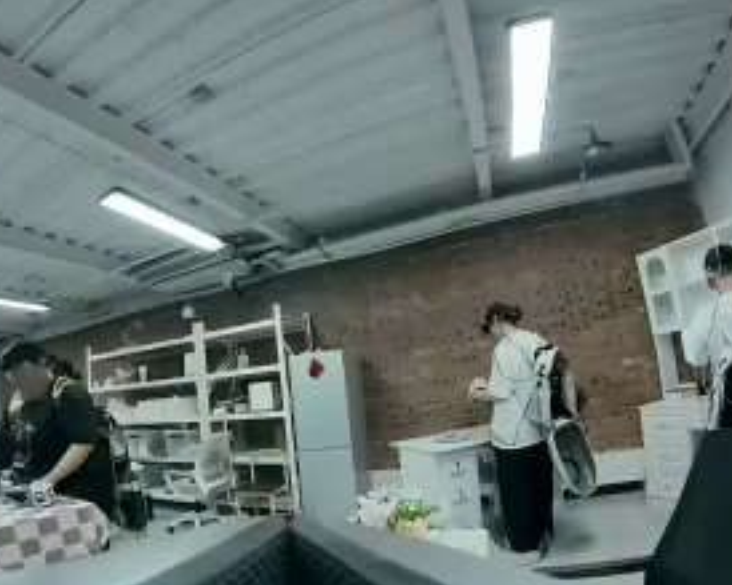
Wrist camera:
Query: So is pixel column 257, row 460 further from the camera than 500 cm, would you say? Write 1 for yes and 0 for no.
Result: 0
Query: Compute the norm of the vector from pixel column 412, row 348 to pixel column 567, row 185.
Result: 197 cm
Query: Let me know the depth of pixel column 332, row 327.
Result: 411 cm
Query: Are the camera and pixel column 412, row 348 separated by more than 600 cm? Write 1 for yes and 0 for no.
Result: 0
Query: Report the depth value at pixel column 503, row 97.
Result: 258 cm
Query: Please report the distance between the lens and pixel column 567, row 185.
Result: 323 cm
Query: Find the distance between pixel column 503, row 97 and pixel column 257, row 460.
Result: 350 cm
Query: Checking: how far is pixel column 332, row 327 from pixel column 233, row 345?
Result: 118 cm
